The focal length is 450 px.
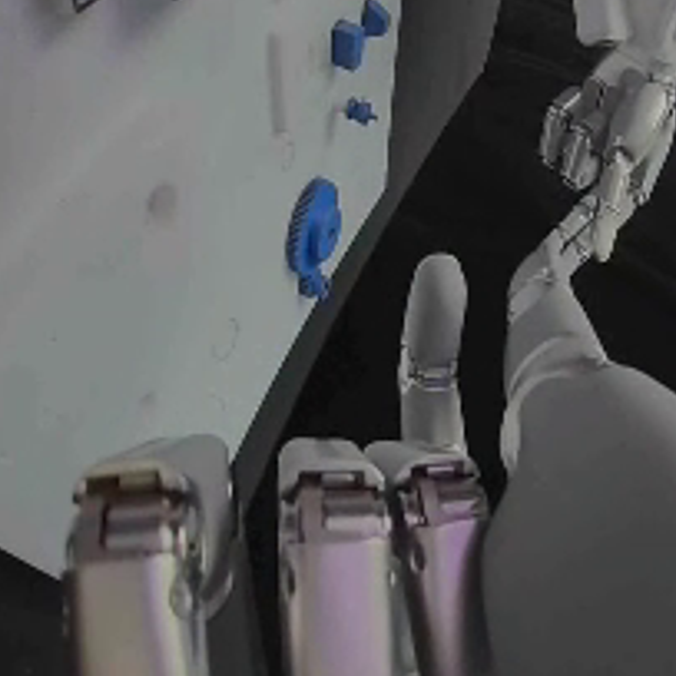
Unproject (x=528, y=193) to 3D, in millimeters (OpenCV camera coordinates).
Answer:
(458, -302, 1025)

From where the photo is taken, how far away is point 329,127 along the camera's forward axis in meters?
0.322

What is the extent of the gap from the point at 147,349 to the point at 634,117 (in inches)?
12.88

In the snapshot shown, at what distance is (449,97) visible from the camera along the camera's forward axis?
0.622m

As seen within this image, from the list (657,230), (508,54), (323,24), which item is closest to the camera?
(323,24)

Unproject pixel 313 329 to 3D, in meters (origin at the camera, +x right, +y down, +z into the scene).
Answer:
(-0.023, -0.007, 0.433)

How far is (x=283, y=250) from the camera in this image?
32.5 centimetres

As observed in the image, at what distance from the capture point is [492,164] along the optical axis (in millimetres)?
1071

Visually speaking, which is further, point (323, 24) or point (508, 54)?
point (508, 54)

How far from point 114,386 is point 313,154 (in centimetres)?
18.6

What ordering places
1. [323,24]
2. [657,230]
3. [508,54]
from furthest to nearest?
[508,54] > [657,230] > [323,24]

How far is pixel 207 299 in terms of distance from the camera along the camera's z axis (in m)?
0.254

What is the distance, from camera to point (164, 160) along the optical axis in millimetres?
192

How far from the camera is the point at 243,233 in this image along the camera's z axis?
270mm

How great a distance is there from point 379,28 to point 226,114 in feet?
0.434

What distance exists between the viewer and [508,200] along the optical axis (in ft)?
3.311

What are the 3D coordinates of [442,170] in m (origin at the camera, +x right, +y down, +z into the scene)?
(0.241, -0.333, 1.054)

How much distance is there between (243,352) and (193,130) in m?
0.139

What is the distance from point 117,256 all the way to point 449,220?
88.9 cm

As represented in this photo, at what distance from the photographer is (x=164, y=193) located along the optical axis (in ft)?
0.645

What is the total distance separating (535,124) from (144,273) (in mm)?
1236

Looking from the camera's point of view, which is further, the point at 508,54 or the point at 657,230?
the point at 508,54
